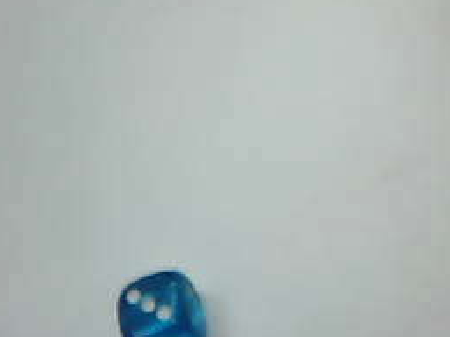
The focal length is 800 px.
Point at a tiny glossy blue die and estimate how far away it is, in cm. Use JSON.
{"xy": [162, 316], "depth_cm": 12.9}
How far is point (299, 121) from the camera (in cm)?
16.0
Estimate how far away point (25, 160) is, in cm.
17.0
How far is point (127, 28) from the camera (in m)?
0.186
